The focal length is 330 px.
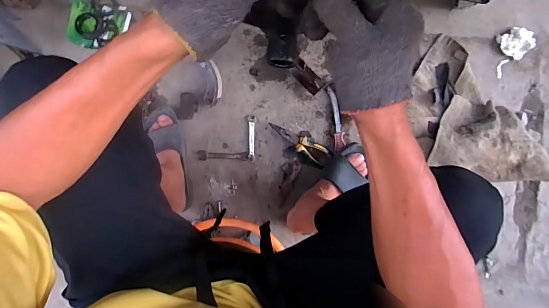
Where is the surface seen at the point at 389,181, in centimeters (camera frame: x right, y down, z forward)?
(11.2, 2.6, 34.2)

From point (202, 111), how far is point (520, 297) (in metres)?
0.972

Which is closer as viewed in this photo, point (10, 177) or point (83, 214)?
point (10, 177)

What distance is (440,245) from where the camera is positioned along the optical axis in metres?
0.345

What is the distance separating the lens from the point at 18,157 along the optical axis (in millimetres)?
285

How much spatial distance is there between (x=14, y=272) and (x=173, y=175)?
492 millimetres

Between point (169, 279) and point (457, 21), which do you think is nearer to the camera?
point (169, 279)

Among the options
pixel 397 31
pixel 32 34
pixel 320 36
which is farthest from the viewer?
pixel 32 34

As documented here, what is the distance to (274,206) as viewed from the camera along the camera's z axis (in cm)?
89.3

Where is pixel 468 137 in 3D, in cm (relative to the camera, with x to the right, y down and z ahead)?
(46.1, -4.2, 83.2)

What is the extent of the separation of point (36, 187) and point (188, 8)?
0.229m

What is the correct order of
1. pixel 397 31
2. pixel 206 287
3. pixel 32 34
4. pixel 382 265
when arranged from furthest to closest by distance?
pixel 32 34
pixel 206 287
pixel 382 265
pixel 397 31

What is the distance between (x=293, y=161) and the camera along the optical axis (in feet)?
2.856

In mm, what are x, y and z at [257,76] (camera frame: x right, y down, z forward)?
(-47, -204, 860)

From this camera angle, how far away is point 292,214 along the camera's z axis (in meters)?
0.841

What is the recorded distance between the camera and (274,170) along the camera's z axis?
0.884m

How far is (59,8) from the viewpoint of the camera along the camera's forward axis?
2.672 ft

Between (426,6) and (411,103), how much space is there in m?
0.253

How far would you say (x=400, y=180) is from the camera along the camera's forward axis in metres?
0.332

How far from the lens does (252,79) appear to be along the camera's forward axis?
86.0cm

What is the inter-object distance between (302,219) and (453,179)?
1.348 ft

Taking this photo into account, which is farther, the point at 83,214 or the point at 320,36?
the point at 83,214

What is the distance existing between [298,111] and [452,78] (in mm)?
393
